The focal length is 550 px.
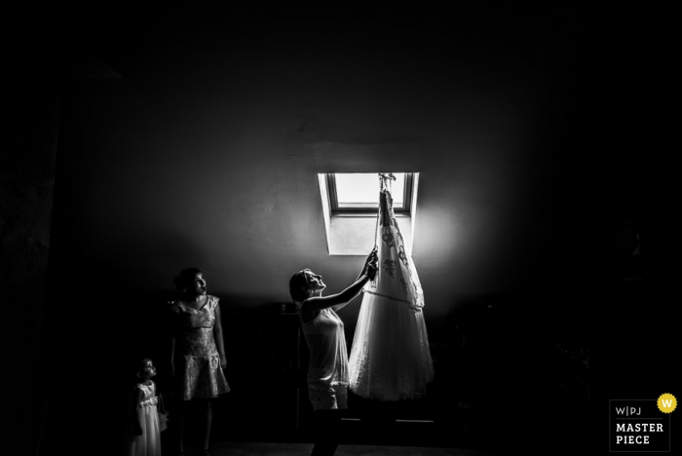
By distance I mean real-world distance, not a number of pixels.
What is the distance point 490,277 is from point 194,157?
7.16 feet

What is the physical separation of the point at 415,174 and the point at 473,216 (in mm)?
455

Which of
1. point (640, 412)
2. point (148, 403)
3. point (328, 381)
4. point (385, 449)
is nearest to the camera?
point (640, 412)

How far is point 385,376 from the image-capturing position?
120 inches

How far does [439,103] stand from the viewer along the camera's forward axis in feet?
9.26

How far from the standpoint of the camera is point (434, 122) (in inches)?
115

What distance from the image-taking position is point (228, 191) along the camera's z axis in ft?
11.3

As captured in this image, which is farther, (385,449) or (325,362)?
(385,449)

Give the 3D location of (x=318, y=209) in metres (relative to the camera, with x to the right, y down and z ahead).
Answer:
(-0.15, -0.12, 3.58)

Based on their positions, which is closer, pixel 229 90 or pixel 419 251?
pixel 229 90

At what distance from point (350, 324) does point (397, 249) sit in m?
1.47

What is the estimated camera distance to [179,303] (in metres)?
3.52

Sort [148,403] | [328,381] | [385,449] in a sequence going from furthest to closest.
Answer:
[385,449] > [148,403] > [328,381]

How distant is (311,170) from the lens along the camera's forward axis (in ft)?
10.8

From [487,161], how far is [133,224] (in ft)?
7.60

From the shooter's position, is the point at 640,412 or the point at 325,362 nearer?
the point at 640,412

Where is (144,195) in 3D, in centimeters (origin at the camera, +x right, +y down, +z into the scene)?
(-124, -21, 350)

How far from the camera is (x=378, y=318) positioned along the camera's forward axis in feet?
10.1

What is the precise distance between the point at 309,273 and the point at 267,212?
864 millimetres

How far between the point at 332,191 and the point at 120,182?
1367mm

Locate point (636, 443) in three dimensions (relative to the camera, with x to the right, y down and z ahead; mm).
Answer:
(1196, 873, 2242)

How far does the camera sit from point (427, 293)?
4098 millimetres

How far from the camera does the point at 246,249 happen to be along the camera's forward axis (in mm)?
3887
